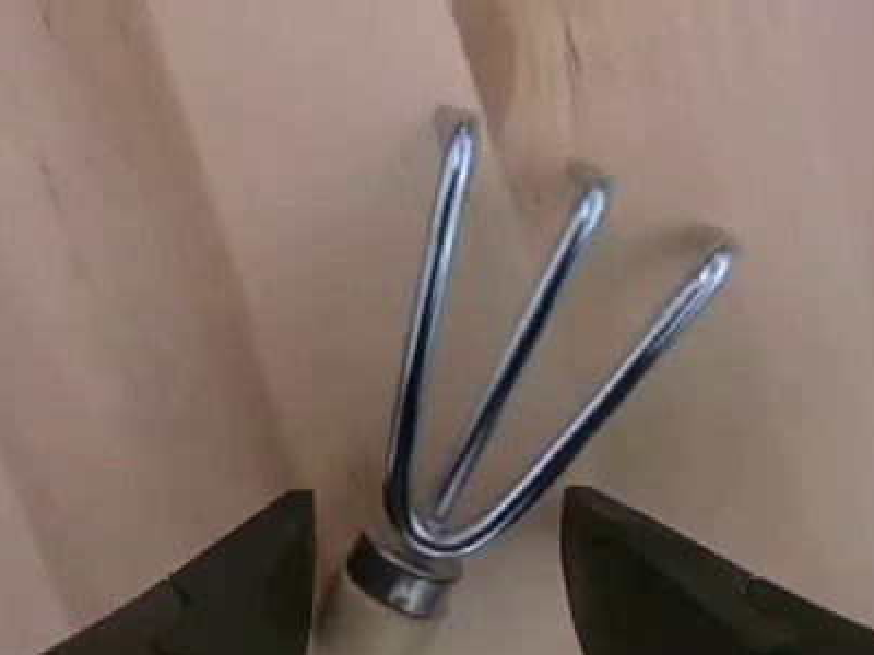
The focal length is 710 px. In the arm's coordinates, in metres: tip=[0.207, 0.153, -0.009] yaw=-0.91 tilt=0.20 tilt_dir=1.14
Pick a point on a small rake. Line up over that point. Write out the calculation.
Small rake: at (516, 361)
Where the gripper would land: (445, 515)
Gap right in the image ≈ 0.010 m
Gap up in the image ≈ 0.024 m
Image right, in the arm's axes = (cos(yaw), sin(yaw)) = (cos(-0.91), sin(-0.91)) = (0.614, -0.790)
Image up, in the arm's axes = (-sin(yaw), cos(yaw)) = (0.790, 0.614)
Move = gap right × image right + gap up × image up = 0.010 × (0.614, -0.790) + 0.024 × (0.790, 0.614) = (0.025, 0.007) m
New position = tip + move = (0.207, 0.153) + (0.025, 0.007) = (0.232, 0.160) m
Distance to move = √(0.025² + 0.007²) = 0.026 m
Already lined up (within 0.02 m)? 0.026 ≥ 0.02, so no
